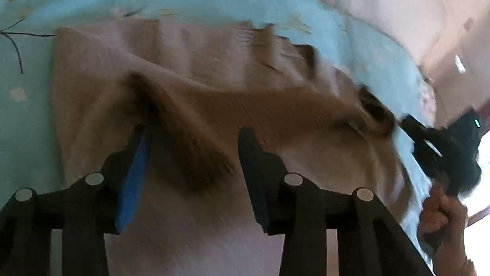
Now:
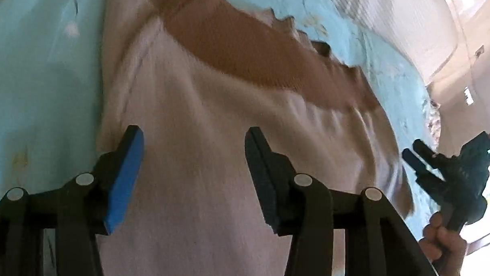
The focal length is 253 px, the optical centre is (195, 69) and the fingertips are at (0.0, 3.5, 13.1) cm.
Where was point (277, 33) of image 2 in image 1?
[257, 47]
